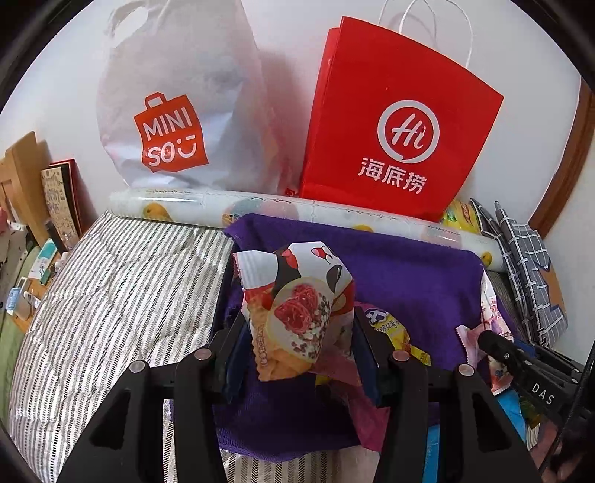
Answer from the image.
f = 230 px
[request] Give me the range from the camera to the red paper bag seen at (397, 122). In m, please. Round it.
[reply] 0.22 meters
[request] What's the z-distance of the white Miniso bag seen at (179, 110) from the camera (m)? Round it.
[reply] 0.18 meters
[request] From this vantage point, how far off is the purple towel seen at (417, 281) (m)? Round it.
[reply] 0.26 meters
[request] camera to the panda-print snack packet seen at (297, 312) distance pls
In m, please. Round it.
[reply] 0.09 meters
